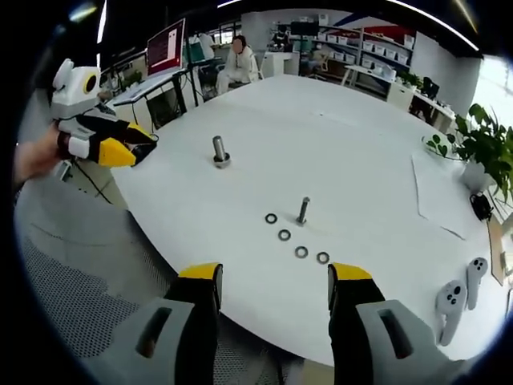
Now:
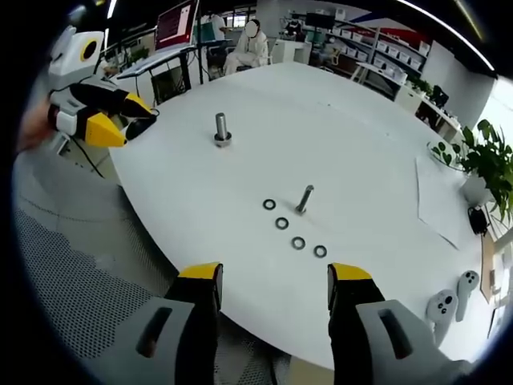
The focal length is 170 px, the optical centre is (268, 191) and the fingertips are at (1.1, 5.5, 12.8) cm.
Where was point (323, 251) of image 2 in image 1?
[325, 257]
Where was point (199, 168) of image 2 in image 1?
[201, 189]
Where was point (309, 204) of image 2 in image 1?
[308, 215]
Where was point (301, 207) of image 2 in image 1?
[301, 218]
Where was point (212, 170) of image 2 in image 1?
[214, 190]
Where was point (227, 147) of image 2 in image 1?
[226, 168]
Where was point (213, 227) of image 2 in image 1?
[219, 243]
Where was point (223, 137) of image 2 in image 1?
[222, 158]
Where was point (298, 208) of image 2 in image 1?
[298, 219]
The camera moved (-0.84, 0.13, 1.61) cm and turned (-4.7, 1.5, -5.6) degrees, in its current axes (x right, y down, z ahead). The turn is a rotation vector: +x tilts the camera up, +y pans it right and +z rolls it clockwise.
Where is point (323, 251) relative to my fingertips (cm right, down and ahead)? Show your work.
In image 1: (325, 257)
Lens distortion: small
With the camera's turn undone = (325, 257) rotated by (4.7, -1.5, 5.6) degrees = (313, 246)
Shift in x = 313 - 323 = -10 px
Pixels from centre = 313 - 268 = 45 px
Depth = (focal length * move right - pixels from centre * move ahead) / shift = (170 * (-0.84) - 45 * 1.61) / (-10) = (-142.8 - 72.45) / (-10) = -215.25 / (-10) = 21.5 cm
Right of the camera: about 7.6 cm
Down from the camera: about 8.3 cm
Offset = (right, down, depth) - fingertips = (7.6, 8.3, 21.5) - (1.1, 5.5, 12.8) = (6.5, 2.8, 8.7) cm
Between the fingers? no
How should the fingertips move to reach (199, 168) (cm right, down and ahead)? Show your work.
In image 1: (201, 189)
Lens distortion: small
With the camera's turn undone = (201, 189) rotated by (4.7, -1.5, 5.6) degrees = (197, 168)
Shift in x = 197 - 199 = -2 px, too small to triangulate
Depth: about 29.1 cm
Right of the camera: about -12.7 cm
Down from the camera: about -4.3 cm
Offset = (right, down, depth) - fingertips = (-12.7, -4.3, 29.1) - (1.1, 5.5, 12.8) = (-13.8, -9.8, 16.3) cm
Between the fingers? no
